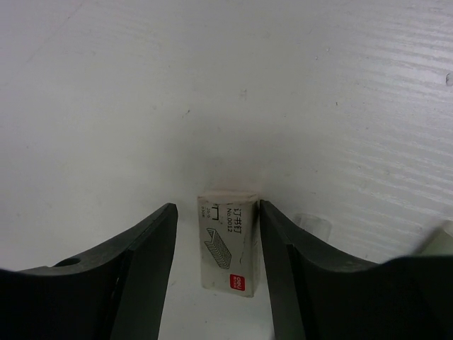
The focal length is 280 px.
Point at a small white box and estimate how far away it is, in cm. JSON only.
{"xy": [227, 212], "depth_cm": 13.8}
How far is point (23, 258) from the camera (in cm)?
23.2
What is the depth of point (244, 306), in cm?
16.4
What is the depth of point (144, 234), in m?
0.098
